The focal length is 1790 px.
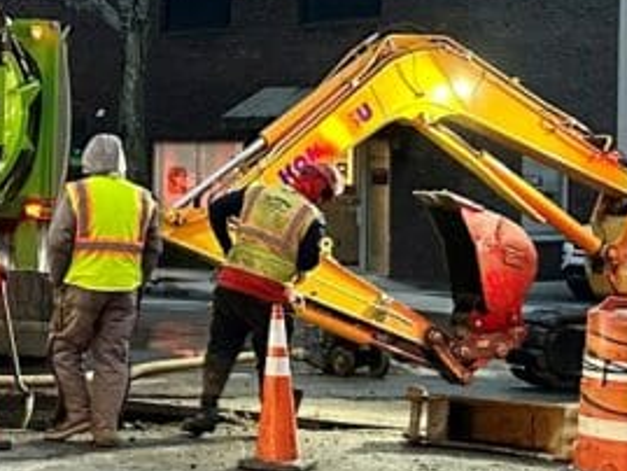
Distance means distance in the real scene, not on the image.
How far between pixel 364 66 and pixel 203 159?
1768cm

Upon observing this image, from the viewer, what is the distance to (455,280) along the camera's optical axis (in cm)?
1448

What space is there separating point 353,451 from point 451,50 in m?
3.98

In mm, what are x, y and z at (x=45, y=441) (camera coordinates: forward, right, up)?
(10820, -1617, -1254)

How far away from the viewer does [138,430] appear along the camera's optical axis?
1163cm

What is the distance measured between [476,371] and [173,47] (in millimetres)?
17684

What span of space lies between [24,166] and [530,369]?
177 inches

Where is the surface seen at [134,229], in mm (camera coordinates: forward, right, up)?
(10717, -1069, 33)

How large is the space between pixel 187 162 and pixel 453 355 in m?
18.2

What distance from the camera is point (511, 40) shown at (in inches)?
1093

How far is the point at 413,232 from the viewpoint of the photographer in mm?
28192

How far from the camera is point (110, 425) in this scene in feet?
35.2

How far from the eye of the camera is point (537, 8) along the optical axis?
1105 inches

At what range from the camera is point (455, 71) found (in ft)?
45.1

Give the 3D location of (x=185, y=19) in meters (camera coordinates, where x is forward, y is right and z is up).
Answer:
(31.56, -2.24, 3.80)

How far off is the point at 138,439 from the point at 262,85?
19.5 meters

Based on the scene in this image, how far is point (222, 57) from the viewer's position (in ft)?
101

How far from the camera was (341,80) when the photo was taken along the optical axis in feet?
44.5
